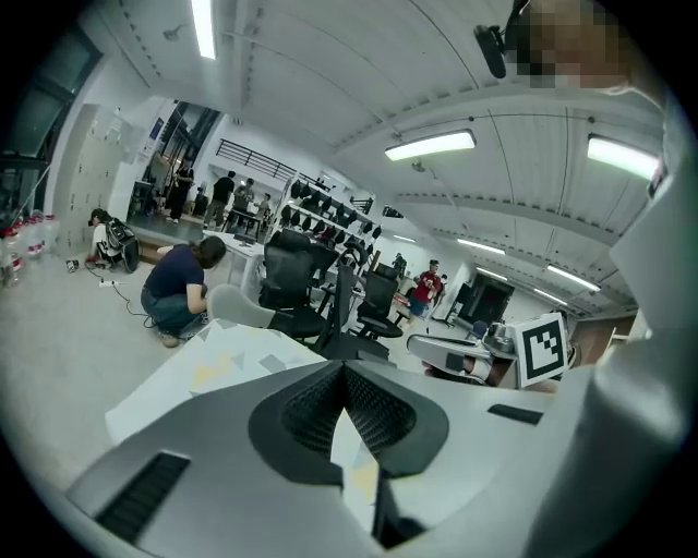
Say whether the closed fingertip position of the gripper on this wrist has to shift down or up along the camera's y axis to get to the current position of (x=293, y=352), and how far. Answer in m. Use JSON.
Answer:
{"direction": "down", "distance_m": 0.205}

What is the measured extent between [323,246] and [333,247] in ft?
0.615

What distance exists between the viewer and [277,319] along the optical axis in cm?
93.1

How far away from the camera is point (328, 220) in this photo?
271.8 centimetres

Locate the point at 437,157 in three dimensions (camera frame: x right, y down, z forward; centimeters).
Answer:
(131.3, -177.7, 190.0)

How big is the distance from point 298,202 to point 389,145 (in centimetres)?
172.2

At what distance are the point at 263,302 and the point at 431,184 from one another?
3.383m

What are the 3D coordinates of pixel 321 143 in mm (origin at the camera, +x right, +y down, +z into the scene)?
(-506, -2609, 2610)

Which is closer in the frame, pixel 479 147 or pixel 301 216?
pixel 479 147

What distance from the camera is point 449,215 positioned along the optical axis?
347.9 cm

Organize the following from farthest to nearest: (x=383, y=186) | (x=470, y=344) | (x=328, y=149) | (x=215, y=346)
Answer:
(x=383, y=186), (x=328, y=149), (x=215, y=346), (x=470, y=344)

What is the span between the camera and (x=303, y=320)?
1.312m

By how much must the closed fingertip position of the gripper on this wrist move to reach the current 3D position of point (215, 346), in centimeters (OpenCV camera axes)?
(-40.2, 14.6, 28.4)

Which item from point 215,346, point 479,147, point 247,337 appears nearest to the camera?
point 215,346

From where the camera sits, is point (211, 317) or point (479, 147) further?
point (479, 147)

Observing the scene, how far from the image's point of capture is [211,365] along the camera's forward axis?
0.330m

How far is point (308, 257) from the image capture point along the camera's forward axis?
5.520ft

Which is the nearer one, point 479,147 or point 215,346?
point 215,346

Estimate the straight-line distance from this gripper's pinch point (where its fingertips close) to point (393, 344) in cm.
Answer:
282.3

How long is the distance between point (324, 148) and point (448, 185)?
2.424 meters

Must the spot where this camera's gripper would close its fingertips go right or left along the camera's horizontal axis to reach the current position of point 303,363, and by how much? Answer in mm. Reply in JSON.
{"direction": "left", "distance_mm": 154}

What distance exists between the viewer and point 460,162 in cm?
176.4

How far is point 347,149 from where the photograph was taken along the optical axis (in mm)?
2350

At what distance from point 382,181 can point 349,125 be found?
1.696m

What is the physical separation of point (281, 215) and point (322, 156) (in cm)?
162.0

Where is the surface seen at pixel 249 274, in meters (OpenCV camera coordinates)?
(-0.923, -0.048, 1.413)

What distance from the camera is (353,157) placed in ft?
9.345
